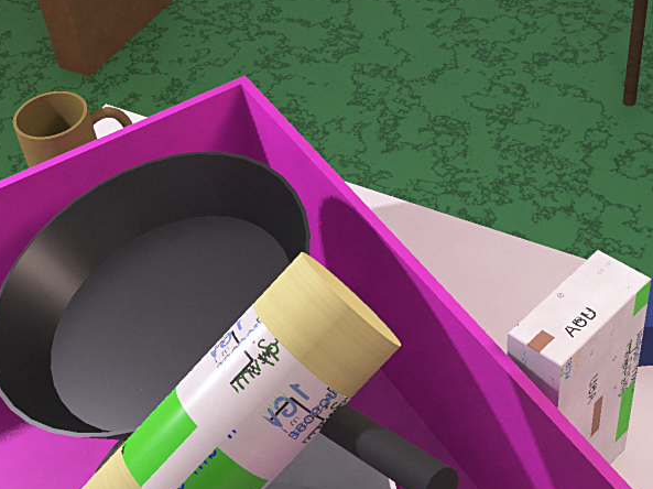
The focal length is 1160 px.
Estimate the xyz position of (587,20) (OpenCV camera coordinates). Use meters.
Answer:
(0.622, -0.534, 2.804)

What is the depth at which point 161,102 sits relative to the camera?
9.004ft

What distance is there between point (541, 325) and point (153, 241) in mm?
308

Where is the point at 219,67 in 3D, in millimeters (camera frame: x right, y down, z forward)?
(-259, -428, 2819)

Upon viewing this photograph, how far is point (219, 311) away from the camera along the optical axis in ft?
2.61

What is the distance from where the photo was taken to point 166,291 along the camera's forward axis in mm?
826

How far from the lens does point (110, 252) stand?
871 millimetres

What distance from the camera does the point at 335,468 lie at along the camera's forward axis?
81.1cm

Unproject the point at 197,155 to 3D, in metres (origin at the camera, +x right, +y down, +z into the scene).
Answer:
(-0.094, -0.065, 0.847)

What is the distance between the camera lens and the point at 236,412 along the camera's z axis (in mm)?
617

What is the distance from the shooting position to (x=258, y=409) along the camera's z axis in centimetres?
61.7

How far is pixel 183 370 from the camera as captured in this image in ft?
2.53

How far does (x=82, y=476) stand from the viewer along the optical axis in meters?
0.88
